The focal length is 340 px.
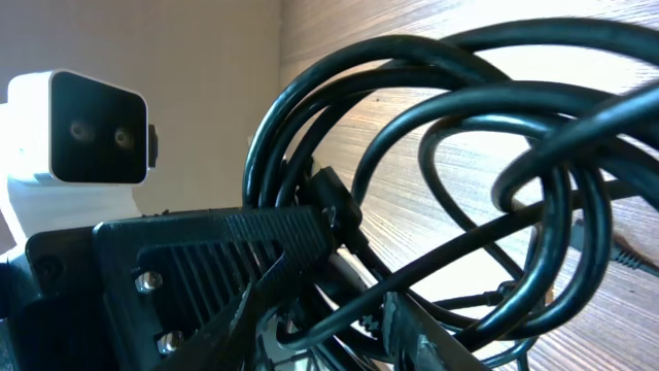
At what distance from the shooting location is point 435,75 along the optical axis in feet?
0.325

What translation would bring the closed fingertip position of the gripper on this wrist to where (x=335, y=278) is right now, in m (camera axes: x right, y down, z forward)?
(0.003, -0.002, 0.022)

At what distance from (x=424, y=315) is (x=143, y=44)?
76.1 cm

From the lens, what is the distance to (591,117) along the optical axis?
0.072 metres

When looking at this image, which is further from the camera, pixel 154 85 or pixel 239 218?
pixel 154 85

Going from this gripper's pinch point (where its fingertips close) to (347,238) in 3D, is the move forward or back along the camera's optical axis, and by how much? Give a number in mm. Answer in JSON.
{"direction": "forward", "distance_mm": 30}

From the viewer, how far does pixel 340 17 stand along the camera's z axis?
1.763 ft

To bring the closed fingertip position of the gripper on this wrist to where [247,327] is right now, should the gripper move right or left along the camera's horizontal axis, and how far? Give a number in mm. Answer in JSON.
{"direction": "left", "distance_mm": 20}

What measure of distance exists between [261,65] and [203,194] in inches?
12.91

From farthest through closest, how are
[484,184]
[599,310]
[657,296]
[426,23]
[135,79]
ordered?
[135,79] > [426,23] > [484,184] > [599,310] > [657,296]

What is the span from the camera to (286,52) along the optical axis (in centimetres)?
74.3

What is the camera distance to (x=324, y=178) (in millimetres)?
131

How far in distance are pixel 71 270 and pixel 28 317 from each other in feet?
0.050

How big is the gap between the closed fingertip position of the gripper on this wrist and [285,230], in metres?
0.027

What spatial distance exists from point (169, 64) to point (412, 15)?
1.699 feet

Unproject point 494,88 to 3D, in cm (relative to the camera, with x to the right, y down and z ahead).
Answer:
(4.4, -2.5, 8.6)

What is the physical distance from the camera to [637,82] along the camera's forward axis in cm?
21.7

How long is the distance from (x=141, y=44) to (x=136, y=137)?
0.633 meters

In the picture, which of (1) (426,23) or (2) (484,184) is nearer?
(2) (484,184)

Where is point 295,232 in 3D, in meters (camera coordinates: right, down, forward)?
(-0.010, 0.015, 0.108)

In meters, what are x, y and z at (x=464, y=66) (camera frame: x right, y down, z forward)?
(0.038, -0.033, 0.092)

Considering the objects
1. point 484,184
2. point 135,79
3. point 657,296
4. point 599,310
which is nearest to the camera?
point 657,296

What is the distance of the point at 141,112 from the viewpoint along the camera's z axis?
0.498ft

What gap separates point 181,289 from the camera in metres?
0.101

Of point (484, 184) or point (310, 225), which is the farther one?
point (484, 184)

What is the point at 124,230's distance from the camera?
104 mm

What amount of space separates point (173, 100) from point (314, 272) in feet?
2.309
